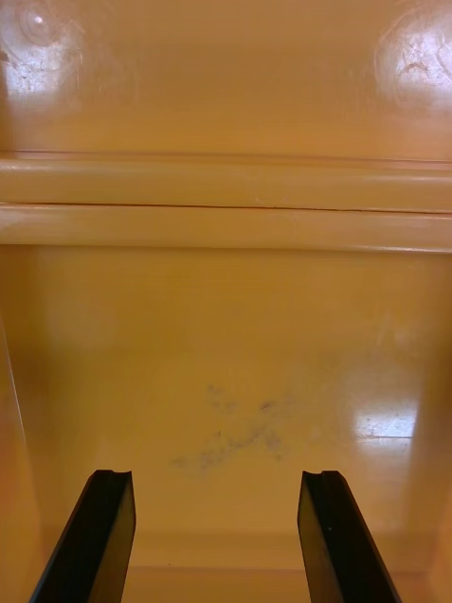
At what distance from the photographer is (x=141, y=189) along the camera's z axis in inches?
5.21

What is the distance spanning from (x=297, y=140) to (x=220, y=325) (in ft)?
0.354

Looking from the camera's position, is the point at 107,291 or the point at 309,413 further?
the point at 309,413

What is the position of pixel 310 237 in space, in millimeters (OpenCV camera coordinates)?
(31, -24, 140)

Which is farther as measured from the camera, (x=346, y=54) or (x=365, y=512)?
(x=365, y=512)

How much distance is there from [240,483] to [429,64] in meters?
0.269

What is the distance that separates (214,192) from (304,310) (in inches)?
4.29

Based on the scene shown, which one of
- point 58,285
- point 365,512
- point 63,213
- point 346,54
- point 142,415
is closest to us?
point 63,213

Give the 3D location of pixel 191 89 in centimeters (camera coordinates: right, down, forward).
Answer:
(-1.6, -10.2, 17.8)

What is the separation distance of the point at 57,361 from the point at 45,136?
128 mm

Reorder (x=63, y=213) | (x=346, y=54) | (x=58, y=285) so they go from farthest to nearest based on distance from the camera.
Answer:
1. (x=58, y=285)
2. (x=346, y=54)
3. (x=63, y=213)

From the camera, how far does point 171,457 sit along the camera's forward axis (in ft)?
0.830

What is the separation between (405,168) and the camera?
0.633ft

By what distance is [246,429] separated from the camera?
246 millimetres

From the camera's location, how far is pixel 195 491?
0.864ft

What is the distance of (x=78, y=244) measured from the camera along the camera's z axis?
0.139 m

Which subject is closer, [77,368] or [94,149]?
[94,149]

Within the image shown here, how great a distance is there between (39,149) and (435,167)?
0.668ft

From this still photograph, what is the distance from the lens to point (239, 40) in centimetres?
17.2

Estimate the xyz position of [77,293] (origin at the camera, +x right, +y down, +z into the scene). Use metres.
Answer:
(-0.086, -0.004, 0.213)

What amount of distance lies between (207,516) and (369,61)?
0.299 metres

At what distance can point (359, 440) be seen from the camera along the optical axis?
0.826 feet

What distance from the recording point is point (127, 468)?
0.838ft
